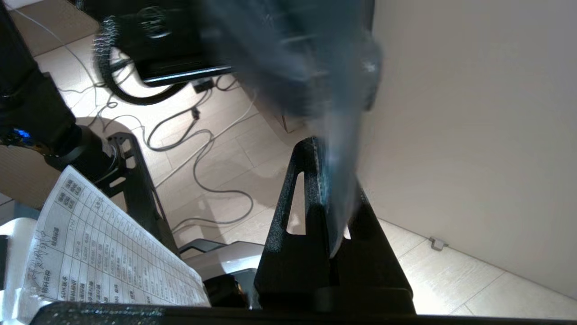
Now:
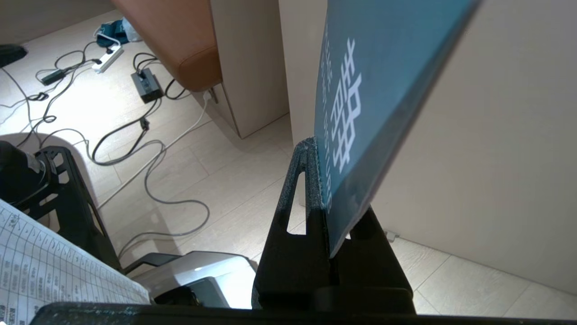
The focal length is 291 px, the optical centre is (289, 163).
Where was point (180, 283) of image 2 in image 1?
[226, 271]
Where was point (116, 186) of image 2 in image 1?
[167, 171]
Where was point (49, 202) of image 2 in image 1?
[118, 184]
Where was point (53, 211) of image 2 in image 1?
[121, 193]
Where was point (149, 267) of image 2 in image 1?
[197, 253]
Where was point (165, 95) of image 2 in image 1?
[215, 86]
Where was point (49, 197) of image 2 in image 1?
[118, 180]
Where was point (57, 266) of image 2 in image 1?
[130, 248]
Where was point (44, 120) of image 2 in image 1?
[107, 105]
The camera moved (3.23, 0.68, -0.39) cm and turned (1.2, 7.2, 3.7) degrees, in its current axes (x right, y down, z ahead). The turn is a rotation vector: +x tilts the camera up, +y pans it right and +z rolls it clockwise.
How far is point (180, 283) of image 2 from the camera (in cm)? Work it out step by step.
Match in image 1: (226, 271)
Lens distortion: small
Corrected for the turn = (226, 271) rotated by (-1.2, -7.2, -3.7) degrees = (193, 287)
Parallax in x = 193 − 180 = 13 px
Pixels from centre = 193 − 289 = -96 px
Depth = (focal length × move right − pixels from centre × move ahead) / parallax = (291 × 3.23 − (-96) × (-0.39)) / 13 = (939.93 − 37.44) / 13 = 902.49 / 13 = 69.4 cm
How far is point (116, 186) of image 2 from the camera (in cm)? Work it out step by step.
Match in image 1: (167, 171)
Lens distortion: small
Corrected for the turn = (167, 171) rotated by (-1.2, -7.2, -3.7) degrees = (122, 187)
Parallax in x = 122 − 116 = 6 px, too small to triangulate
Depth by eye ≈ 118.3 cm
